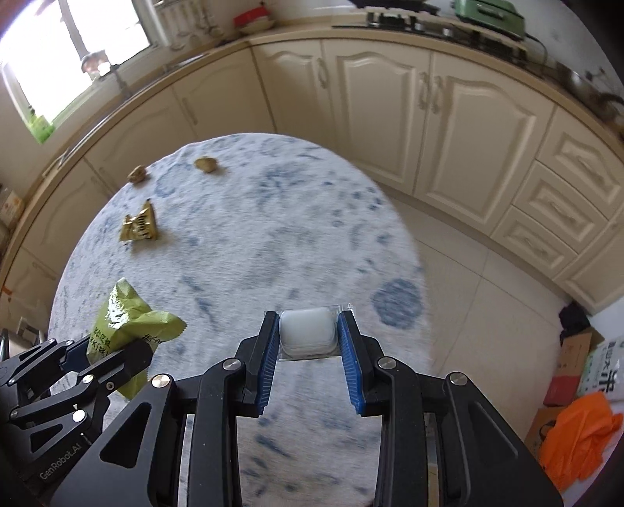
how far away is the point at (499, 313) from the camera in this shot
28.3 in
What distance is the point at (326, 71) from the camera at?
28.5 in
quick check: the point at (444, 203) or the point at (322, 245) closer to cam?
the point at (322, 245)
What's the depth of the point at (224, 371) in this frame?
2.9 in
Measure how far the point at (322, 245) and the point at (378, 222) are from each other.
2.1 in
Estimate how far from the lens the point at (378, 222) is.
8.0 in
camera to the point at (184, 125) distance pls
31.9 in
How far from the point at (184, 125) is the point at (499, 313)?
59.5 in
